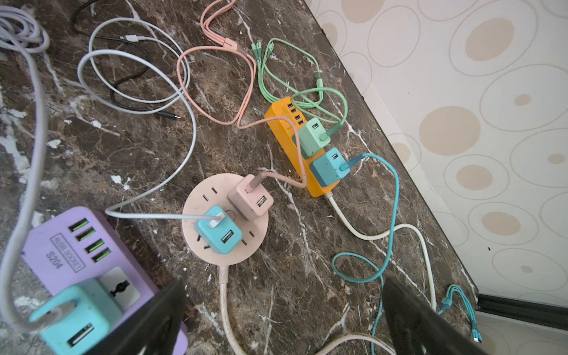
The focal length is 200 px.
Input: If the teal plug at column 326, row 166 tows the purple power strip behind it, which way is the pair heading in the image, left or right?
Output: Right.
Input: After rotating the image 180 degrees, does the purple power strip appear to the left of the teal plug?
Output: No.
Input: Imagine walking toward the camera from a point far beyond both objects along its line of sight. Which would you reach first, the teal plug or the purple power strip?
Output: The teal plug.
Input: If someone said the teal plug is farther from the camera than the purple power strip, would they be right or wrong?
Output: Right.
